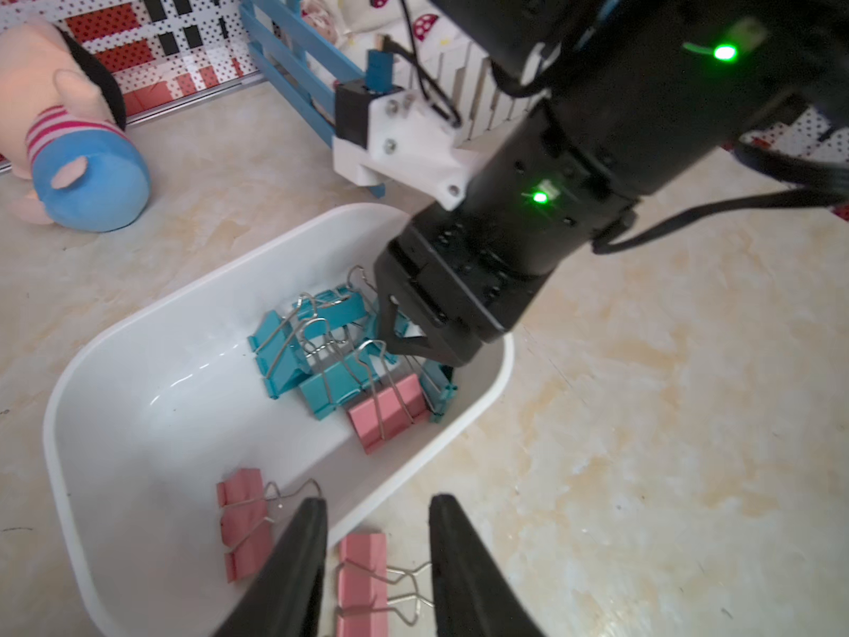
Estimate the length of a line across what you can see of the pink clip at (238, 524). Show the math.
True span ≈ 2.8 cm
Opposite edges: (221, 527), (266, 521)
Span in the image = √((266 - 221)² + (527 - 521)²) = 45 px
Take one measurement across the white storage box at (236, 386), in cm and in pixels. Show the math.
True span ≈ 16.2 cm
Opposite edges: (171, 295), (343, 535)
Span in the image = √((343 - 171)² + (535 - 295)²) = 295 px
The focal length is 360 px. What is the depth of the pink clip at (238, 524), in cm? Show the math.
Depth = focal length × true span / span in the image = 360 × 2.8 / 45 = 22.4 cm
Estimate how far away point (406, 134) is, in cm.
19.0
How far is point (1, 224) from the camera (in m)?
0.329
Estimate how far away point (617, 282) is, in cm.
31.3
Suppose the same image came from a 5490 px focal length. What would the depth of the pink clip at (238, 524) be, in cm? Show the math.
Depth = focal length × true span / span in the image = 5490 × 2.8 / 45 = 341.6 cm
